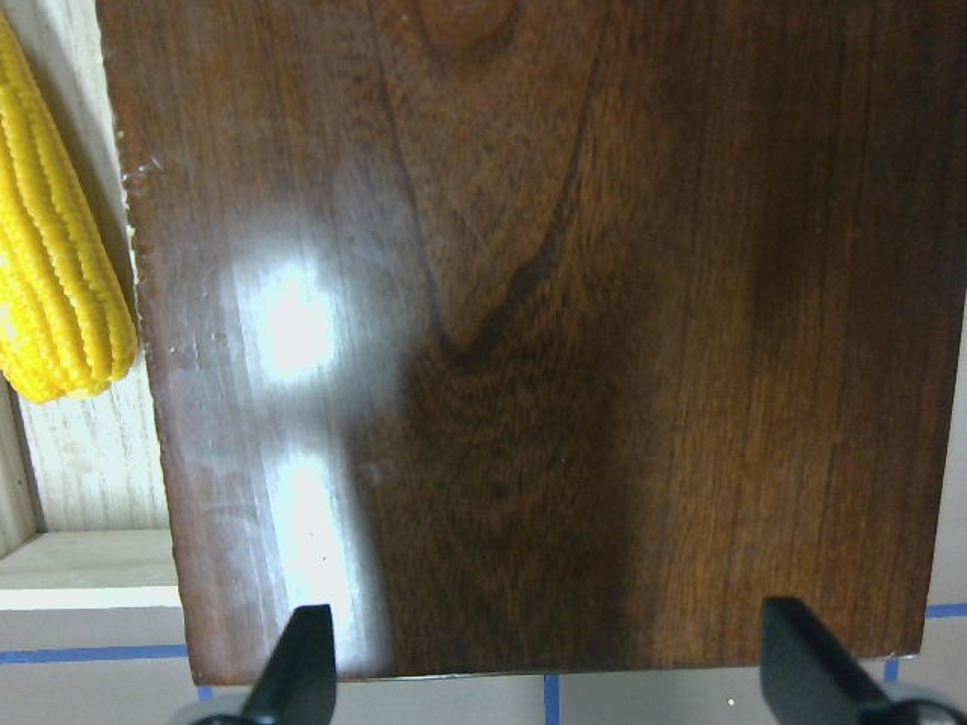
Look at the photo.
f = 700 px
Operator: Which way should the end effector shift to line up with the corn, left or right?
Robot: Left
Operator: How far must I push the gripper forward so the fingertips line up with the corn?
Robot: 0.137 m
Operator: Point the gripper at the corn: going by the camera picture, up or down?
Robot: Up
